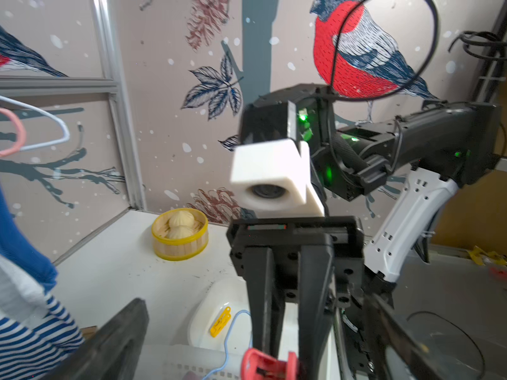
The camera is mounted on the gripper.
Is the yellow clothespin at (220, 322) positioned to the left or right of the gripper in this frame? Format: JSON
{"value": "left"}
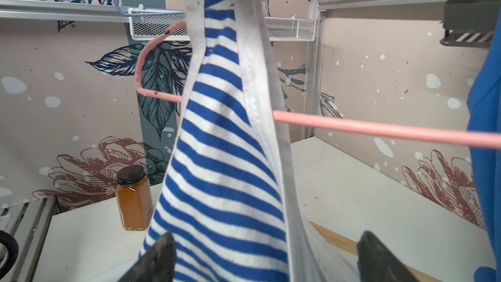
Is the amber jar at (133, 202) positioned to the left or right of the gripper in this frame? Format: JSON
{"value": "left"}
